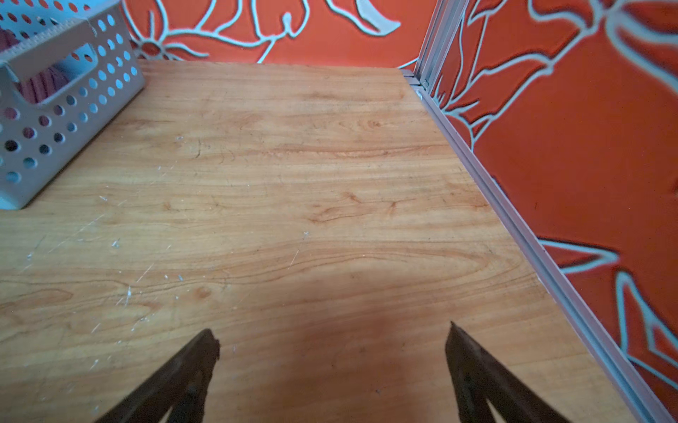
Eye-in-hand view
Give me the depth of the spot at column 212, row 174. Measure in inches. approx. 9.0 in
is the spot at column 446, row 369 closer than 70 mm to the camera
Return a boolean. false
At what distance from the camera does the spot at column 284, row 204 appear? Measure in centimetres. approx. 21.6 cm
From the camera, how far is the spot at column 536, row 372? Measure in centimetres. approx. 15.5 cm
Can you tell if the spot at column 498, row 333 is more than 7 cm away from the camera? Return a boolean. true
